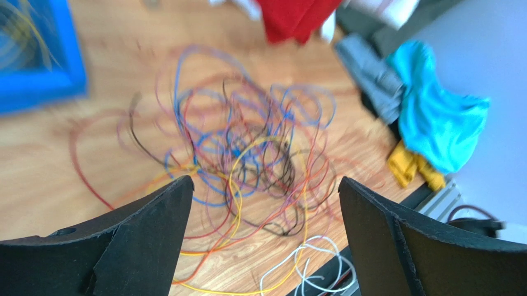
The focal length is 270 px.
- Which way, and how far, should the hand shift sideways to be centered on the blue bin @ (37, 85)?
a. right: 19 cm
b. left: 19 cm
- b
